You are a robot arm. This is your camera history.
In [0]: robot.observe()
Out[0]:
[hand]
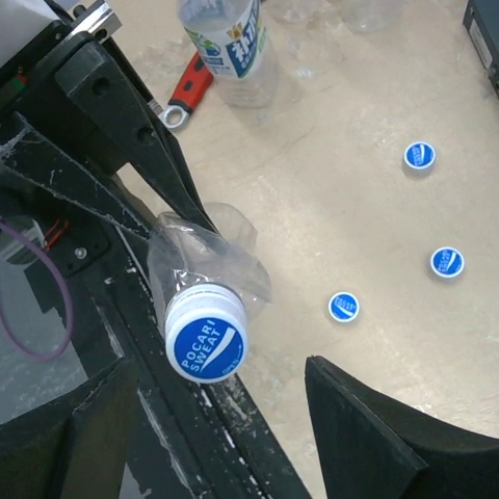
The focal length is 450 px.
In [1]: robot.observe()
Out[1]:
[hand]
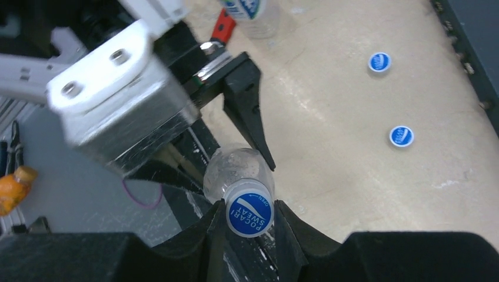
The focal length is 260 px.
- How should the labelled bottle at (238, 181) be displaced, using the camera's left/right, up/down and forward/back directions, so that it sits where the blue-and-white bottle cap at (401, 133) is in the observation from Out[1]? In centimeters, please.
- Right by 20.7 cm, up by 3.8 cm, forward by 17.7 cm
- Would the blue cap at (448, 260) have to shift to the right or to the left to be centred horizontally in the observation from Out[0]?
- Left
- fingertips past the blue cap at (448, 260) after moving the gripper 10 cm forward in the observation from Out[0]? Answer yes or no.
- No
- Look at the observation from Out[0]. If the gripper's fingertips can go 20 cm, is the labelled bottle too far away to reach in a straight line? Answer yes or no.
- Yes
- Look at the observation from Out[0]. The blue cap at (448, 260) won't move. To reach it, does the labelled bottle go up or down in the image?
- Down
